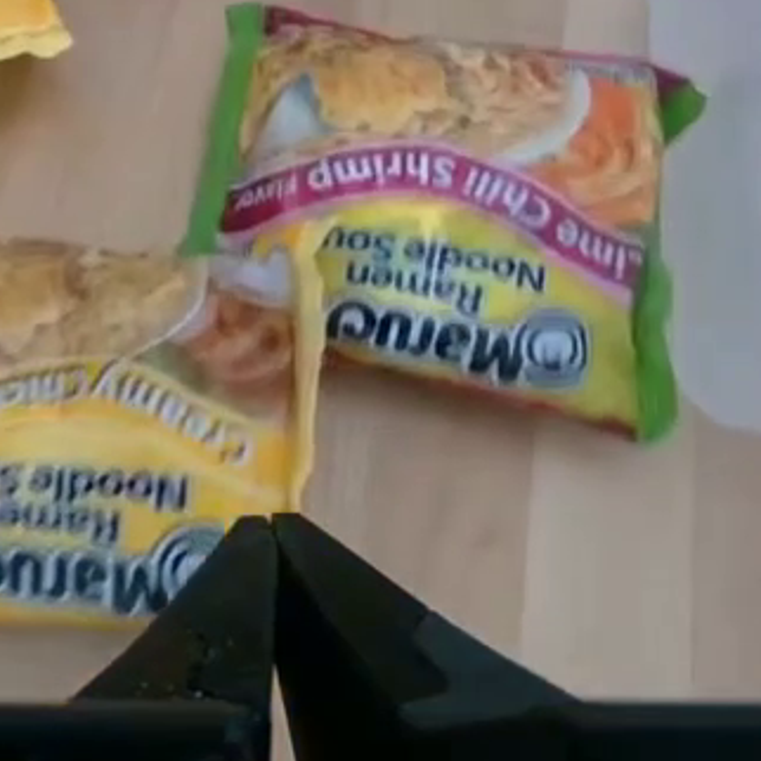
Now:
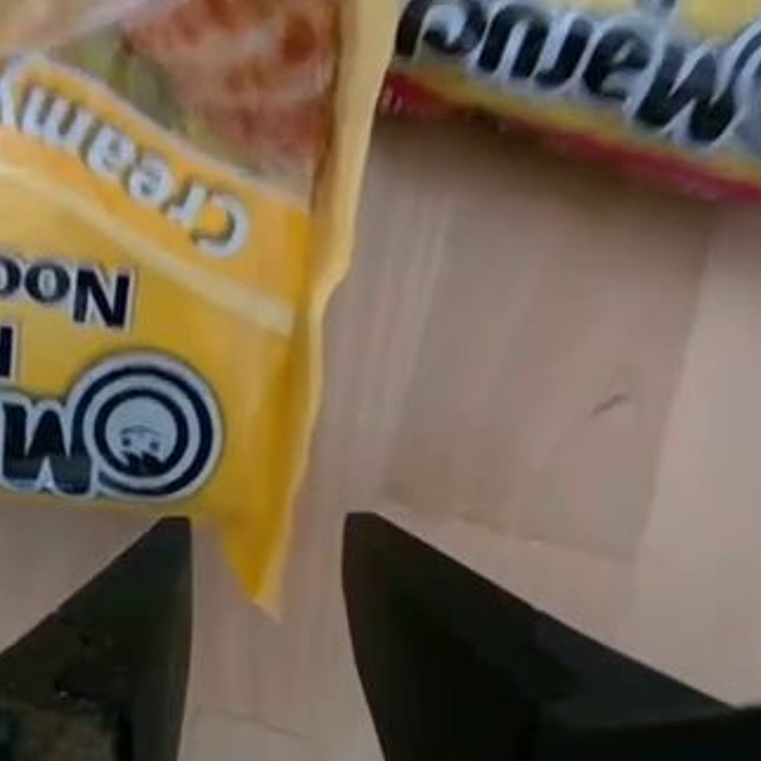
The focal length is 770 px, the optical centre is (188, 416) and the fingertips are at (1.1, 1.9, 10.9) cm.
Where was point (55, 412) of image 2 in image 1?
[145, 564]
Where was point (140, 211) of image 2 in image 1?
[191, 443]
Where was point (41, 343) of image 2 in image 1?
[136, 523]
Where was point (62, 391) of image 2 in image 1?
[149, 551]
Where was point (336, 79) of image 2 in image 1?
[294, 357]
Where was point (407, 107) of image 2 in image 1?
[339, 367]
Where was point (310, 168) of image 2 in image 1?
[282, 411]
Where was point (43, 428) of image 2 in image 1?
[137, 575]
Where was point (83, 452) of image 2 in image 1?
[162, 587]
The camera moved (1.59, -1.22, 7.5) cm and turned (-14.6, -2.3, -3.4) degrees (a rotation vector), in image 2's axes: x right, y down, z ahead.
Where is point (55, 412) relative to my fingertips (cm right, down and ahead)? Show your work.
Same point in image 1: (145, 564)
Lens distortion: small
Corrected for the turn = (145, 564) rotated by (14.6, 2.3, 3.4) degrees = (174, 364)
Shift in x = 174 - 55 = 119 px
Pixels from centre = 174 - 188 = -14 px
Depth = (focal length * move right - pixels from centre * move ahead) / shift = (770 * 1.59 - (-14) * 7.5) / 119 = (1224.3 - (-105)) / 119 = 1329.3 / 119 = 11.2 cm
Right of the camera = (x - centre x) * depth / focal length = (55 - 188) * 11.2 / 770 = -1.9 cm
Down from the camera = (y - centre y) * depth / focal length = (412 - 416) * 11.2 / 770 = -0.1 cm
Offset = (right, down, depth) - fingertips = (-1.9, -0.1, 11.2) - (1.1, 1.9, 10.9) = (-3.0, -2.0, 0.3) cm
Between the fingers? maybe
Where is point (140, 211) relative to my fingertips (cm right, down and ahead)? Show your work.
Same point in image 1: (191, 443)
Lens distortion: small
Corrected for the turn = (191, 443) rotated by (14.6, 2.3, 3.4) degrees = (227, 245)
Shift in x = 227 - 140 = 87 px
Pixels from centre = 227 - 188 = 39 px
Depth = (focal length * move right - pixels from centre * move ahead) / shift = (770 * 1.59 - 39 * 7.5) / 87 = (1224.3 - 292.5) / 87 = 931.8 / 87 = 10.7 cm
Right of the camera = (x - centre x) * depth / focal length = (140 - 188) * 10.7 / 770 = -0.7 cm
Down from the camera = (y - centre y) * depth / focal length = (211 - 416) * 10.7 / 770 = -2.8 cm
Offset = (right, down, depth) - fingertips = (-0.7, -2.8, 10.7) - (1.1, 1.9, 10.9) = (-1.8, -4.7, -0.2) cm
Between the fingers? no
